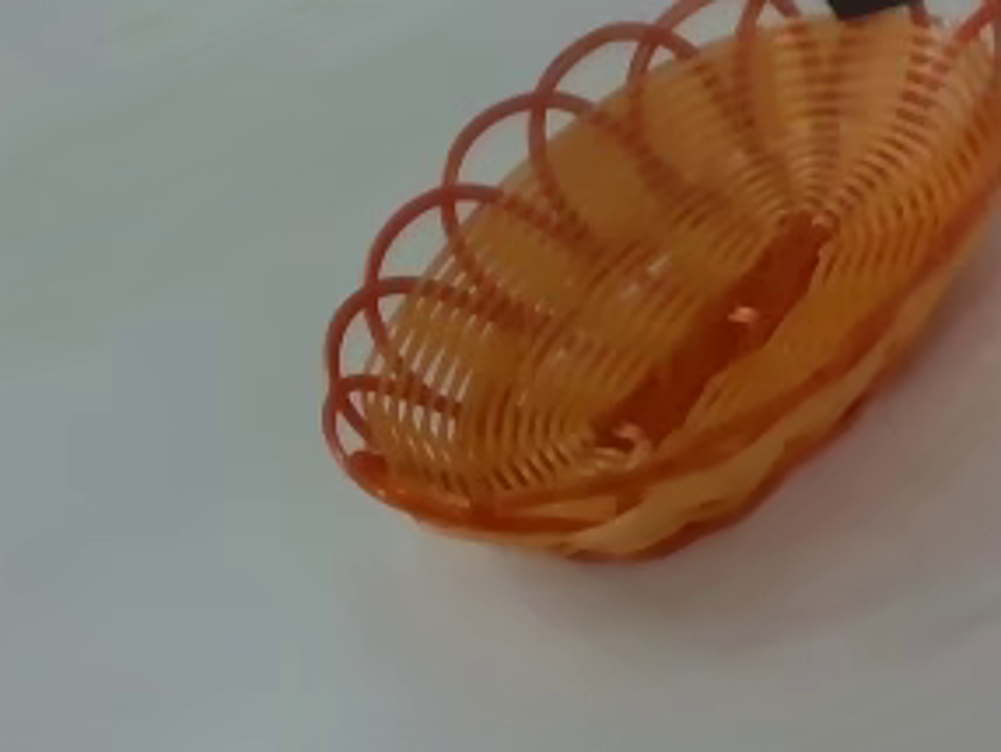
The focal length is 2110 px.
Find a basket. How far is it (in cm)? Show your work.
Position in the image: (652, 316)
Opposite edges: (453, 530), (866, 18)
Size in the image = √((866 - 453)² + (530 - 18)²) = 658 px
True size ≈ 15.4 cm
Distance = focal length × true size / size in the image = 2110 × 15.4 / 658 = 49.4 cm
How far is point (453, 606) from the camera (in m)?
0.474
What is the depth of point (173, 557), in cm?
51.9
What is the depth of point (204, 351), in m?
0.571
